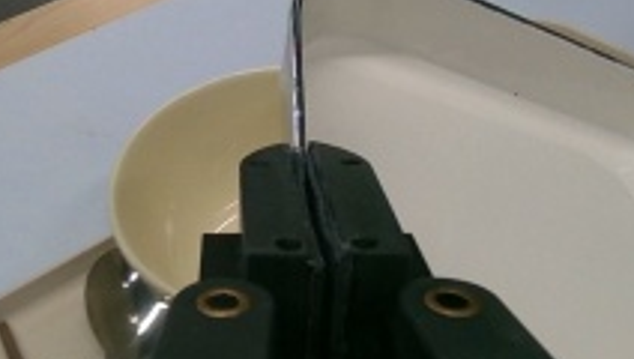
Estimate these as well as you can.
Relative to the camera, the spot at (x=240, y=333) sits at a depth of 2.5 inches.
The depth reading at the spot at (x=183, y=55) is 15.1 inches.
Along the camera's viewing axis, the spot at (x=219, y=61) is 14.9 inches out.
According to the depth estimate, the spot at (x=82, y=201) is 11.9 inches from the camera.
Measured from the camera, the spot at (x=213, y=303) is 2.7 inches away.
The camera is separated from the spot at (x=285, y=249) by 3.0 inches.
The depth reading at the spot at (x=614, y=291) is 6.1 inches.
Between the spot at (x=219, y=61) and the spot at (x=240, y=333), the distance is 13.0 inches.
